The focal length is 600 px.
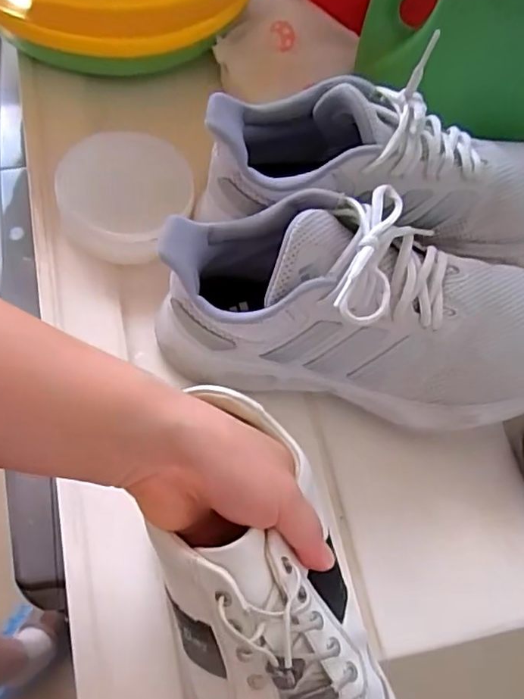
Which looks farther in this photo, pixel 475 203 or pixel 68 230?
pixel 68 230

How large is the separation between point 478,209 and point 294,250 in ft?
0.466

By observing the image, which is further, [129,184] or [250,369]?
[129,184]

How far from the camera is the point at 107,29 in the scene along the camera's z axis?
47.8 cm

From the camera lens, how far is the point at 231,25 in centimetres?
56.1

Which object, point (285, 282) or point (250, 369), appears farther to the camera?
point (250, 369)

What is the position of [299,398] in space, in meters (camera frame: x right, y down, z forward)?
(0.025, 0.036, 0.416)

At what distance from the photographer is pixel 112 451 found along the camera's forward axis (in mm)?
265

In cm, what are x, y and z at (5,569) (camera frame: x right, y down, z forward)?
(-66.2, 56.9, 145.7)

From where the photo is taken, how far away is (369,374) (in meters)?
0.376

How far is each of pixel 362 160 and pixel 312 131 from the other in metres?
0.088

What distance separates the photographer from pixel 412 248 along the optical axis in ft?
1.197

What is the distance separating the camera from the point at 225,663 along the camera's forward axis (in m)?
0.278

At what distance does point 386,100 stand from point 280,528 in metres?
0.275

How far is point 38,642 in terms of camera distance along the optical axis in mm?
1114

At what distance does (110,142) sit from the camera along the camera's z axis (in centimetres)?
46.2

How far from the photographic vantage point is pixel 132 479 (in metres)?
0.273

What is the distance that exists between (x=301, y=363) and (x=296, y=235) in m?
0.080

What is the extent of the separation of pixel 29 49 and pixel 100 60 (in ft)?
0.220

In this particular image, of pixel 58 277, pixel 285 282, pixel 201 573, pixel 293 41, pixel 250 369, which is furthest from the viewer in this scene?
pixel 293 41

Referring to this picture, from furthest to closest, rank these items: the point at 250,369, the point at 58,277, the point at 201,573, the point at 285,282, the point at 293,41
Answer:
the point at 293,41
the point at 58,277
the point at 250,369
the point at 285,282
the point at 201,573

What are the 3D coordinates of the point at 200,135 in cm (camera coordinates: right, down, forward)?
(-6.5, -21.1, 61.6)

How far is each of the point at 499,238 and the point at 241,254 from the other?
17.2 cm
